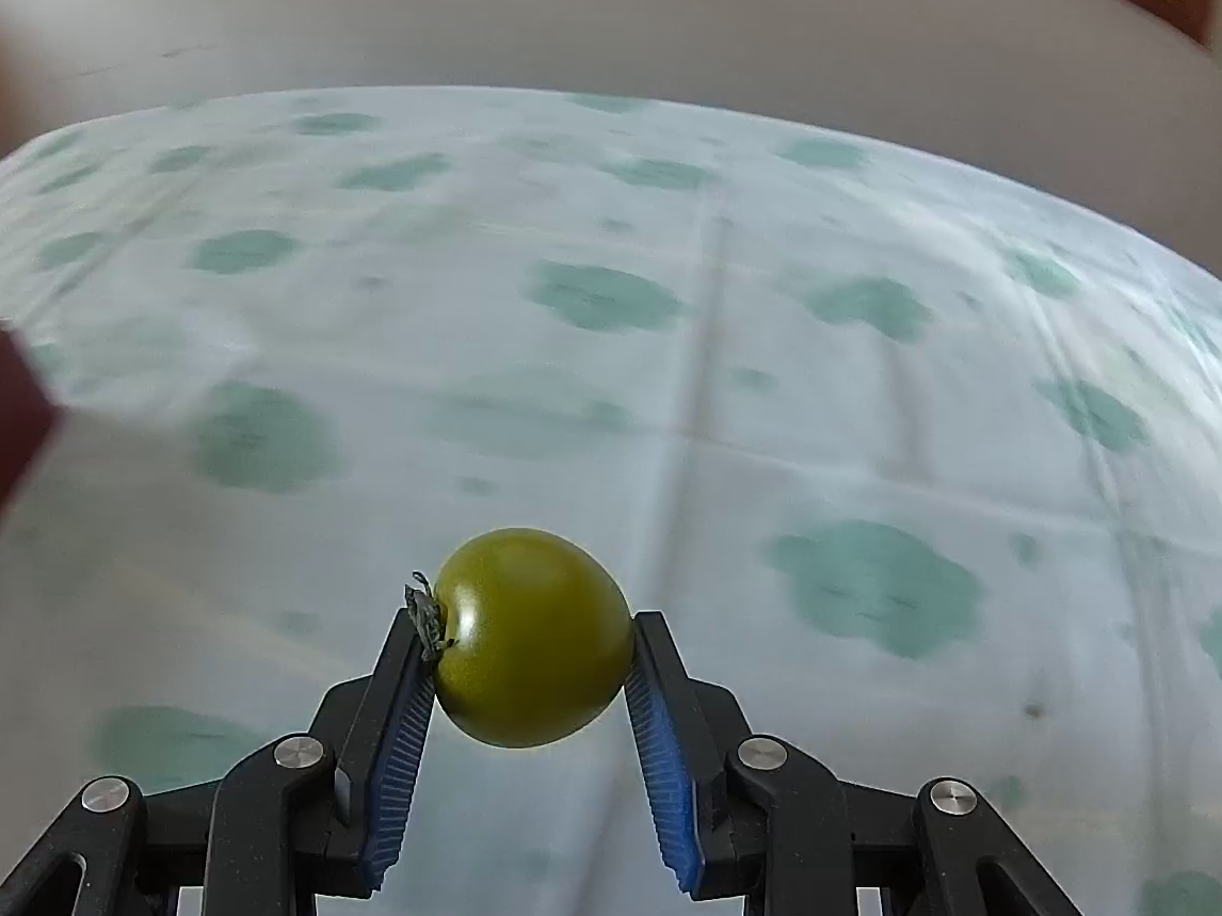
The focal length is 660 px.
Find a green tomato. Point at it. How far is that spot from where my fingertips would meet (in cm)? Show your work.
Where the fingertips would meet: at (531, 637), depth ≈ 12.9 cm
Green tomato: at (537, 622), depth ≈ 9.8 cm
Ahead = object depth − fingertip depth = 9.8 − 12.9 = -3.1 cm
Right of the fingertips ≈ 0.1 cm
Down from the fingertips ≈ -1.1 cm
Total distance = √(ahead² + right² + down²) = √((-3.1)² + 0.1² + (-1.1)²) = 3.3 cm
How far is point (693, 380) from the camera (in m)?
0.227
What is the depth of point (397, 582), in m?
0.177
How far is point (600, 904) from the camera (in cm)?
11.8
